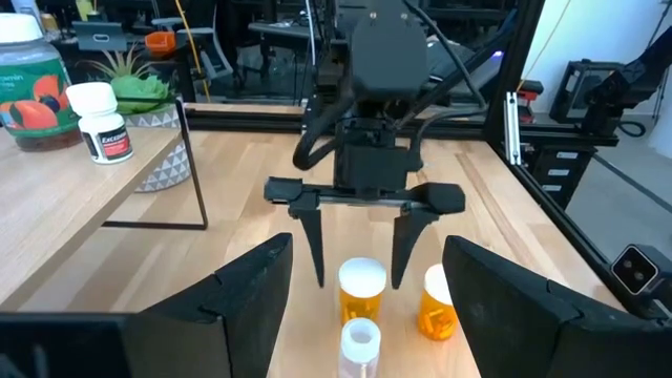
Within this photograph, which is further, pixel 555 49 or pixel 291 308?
pixel 555 49

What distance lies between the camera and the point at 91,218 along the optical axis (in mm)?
250

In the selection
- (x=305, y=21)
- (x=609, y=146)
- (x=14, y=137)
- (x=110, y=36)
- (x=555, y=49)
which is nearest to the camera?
(x=14, y=137)

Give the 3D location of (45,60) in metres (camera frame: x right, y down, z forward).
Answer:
(-0.266, -0.120, 0.306)

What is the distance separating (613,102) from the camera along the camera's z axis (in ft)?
2.339

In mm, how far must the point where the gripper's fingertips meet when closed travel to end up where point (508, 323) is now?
47

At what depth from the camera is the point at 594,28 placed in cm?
328.2

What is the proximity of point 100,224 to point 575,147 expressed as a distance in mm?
886

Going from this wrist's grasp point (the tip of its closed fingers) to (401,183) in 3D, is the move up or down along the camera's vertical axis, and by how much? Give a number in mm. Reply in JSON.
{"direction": "up", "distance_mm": 27}

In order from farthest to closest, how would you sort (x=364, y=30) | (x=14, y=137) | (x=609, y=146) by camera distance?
(x=609, y=146) → (x=14, y=137) → (x=364, y=30)

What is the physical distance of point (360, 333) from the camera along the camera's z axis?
281 millimetres

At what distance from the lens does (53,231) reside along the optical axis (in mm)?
234

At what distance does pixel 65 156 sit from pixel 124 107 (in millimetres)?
172

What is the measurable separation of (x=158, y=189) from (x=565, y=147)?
0.834m

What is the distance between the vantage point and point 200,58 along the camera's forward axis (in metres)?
2.590

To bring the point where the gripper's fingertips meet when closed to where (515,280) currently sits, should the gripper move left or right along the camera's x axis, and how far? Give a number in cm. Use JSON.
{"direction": "right", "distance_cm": 2.7}

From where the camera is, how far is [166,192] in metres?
0.544

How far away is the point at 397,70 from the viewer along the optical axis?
0.719ft

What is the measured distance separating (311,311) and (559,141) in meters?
0.690

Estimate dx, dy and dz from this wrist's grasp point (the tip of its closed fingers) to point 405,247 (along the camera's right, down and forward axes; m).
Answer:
(0.054, 0.033, 0.216)

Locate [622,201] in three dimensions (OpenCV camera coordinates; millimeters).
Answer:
(1956, 57, 2322)

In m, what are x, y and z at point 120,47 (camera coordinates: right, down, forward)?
(-1.223, -0.811, 1.881)

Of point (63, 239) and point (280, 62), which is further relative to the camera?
point (280, 62)

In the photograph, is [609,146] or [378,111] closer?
[378,111]

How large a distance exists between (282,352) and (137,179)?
21.2 cm

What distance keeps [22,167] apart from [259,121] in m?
0.498

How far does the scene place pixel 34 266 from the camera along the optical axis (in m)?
0.207
